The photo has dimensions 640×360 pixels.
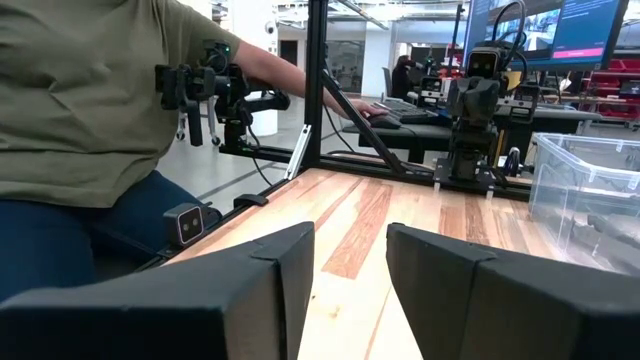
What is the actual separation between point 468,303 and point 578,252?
485 millimetres

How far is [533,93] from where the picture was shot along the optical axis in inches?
20.44

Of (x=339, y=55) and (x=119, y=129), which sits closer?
(x=119, y=129)

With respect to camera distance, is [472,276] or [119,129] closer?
[472,276]

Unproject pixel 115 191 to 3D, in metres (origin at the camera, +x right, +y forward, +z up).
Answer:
(-0.376, 0.591, -0.015)

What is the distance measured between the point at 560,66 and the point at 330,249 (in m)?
0.91

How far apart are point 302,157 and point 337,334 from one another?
1.662 feet

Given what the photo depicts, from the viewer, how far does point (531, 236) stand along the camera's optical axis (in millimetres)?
530

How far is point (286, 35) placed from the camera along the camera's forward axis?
447.3 cm

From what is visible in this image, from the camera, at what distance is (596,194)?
1.272 ft

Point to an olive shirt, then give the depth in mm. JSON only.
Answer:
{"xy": [100, 100], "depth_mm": 535}

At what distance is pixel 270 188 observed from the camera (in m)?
0.68

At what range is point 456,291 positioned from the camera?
6.7 centimetres

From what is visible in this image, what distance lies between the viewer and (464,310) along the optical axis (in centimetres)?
6.5

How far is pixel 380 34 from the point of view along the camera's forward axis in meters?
4.38

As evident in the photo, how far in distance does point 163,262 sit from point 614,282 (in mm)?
445

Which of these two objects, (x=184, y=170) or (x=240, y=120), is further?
(x=184, y=170)

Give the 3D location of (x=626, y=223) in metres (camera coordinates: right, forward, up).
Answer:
(0.369, 0.391, -0.049)
